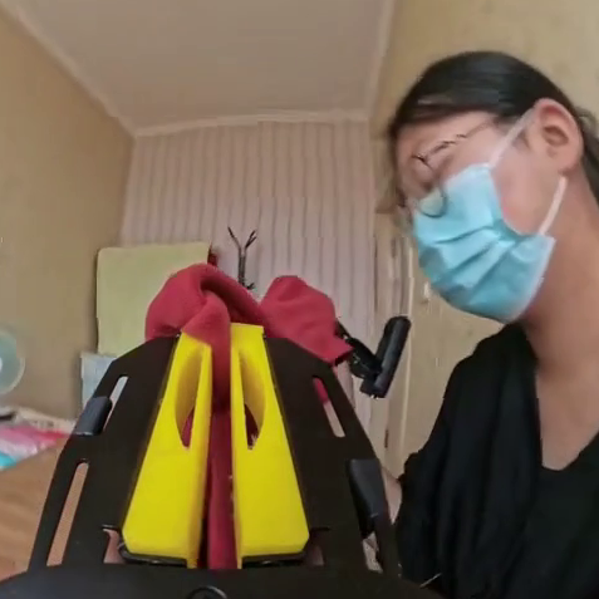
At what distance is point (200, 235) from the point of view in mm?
2993

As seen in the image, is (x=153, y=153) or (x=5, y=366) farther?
(x=153, y=153)

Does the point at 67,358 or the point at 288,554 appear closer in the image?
the point at 288,554

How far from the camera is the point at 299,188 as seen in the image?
3067 millimetres

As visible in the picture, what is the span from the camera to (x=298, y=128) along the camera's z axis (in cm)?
313.1

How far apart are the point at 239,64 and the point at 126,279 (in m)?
1.986

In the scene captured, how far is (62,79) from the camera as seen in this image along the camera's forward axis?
201.1 cm

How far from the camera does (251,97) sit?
287.2 cm

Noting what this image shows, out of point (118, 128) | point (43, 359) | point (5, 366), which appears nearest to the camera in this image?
point (5, 366)

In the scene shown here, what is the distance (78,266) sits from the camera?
2.445 meters

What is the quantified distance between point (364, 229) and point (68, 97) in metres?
2.662

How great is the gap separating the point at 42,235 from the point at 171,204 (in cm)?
125.5

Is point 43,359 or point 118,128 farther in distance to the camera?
point 118,128

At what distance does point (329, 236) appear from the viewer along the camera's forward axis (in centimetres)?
303.0

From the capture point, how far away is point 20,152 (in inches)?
68.63

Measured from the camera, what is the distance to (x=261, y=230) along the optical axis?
118.66 inches

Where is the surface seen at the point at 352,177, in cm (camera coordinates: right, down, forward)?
(49.2, -107.2, 308.0)

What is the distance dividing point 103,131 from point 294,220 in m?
1.876

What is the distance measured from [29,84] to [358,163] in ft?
8.882

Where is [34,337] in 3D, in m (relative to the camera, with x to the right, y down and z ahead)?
(-1.810, 0.235, 1.969)

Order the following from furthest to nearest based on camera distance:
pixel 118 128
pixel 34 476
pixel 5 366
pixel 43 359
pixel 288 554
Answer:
pixel 118 128 > pixel 43 359 > pixel 5 366 > pixel 34 476 > pixel 288 554

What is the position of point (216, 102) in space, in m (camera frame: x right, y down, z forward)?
(-0.676, -1.814, 2.913)

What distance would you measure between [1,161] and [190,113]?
1.869m
